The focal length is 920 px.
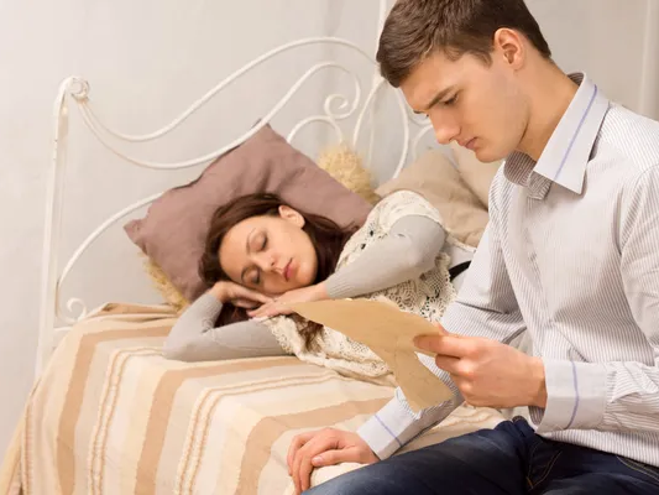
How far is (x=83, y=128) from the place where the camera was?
7.60 feet

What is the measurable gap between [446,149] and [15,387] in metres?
1.41

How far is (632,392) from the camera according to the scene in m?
0.99

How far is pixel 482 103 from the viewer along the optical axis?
112 centimetres

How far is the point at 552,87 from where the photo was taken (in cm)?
115

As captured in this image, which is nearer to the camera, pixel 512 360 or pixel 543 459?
pixel 512 360

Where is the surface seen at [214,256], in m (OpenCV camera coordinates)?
(-0.26, 0.02, 2.07)

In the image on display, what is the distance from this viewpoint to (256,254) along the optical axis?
6.52 feet

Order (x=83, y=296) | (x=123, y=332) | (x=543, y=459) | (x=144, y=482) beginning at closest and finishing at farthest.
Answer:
(x=543, y=459), (x=144, y=482), (x=123, y=332), (x=83, y=296)

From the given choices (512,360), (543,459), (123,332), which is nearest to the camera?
(512,360)

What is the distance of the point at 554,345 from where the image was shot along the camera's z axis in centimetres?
116

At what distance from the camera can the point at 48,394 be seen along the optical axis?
2013 mm

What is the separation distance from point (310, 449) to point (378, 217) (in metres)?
0.88

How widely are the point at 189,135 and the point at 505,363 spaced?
5.29 ft

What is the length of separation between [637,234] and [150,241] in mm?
1399

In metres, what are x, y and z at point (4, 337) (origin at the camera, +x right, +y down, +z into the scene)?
(-0.81, 0.22, 2.29)

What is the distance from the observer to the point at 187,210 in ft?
7.22

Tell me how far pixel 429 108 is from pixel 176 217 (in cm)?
116

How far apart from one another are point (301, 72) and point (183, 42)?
35 centimetres

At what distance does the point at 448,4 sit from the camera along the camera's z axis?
3.76ft

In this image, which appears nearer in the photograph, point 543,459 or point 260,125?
point 543,459

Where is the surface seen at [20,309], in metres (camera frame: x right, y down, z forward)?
(-0.77, 0.16, 2.30)

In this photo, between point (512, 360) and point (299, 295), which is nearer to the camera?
point (512, 360)
